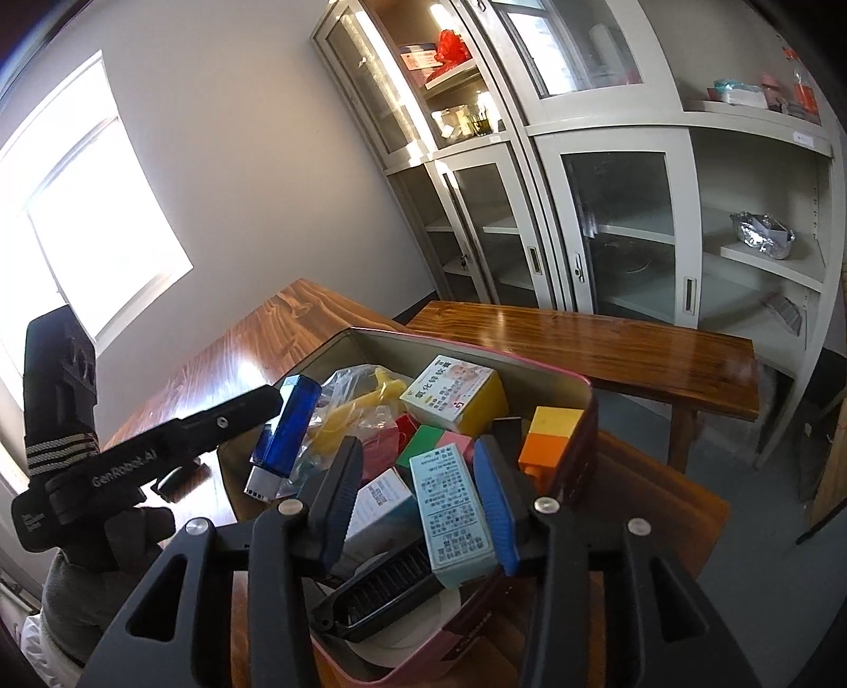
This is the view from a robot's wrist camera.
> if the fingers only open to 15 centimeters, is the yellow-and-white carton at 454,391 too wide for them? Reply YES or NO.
NO
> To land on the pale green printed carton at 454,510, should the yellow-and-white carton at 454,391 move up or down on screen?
down
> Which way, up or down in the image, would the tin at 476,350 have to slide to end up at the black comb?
down
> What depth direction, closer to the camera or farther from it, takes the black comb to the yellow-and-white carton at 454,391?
farther
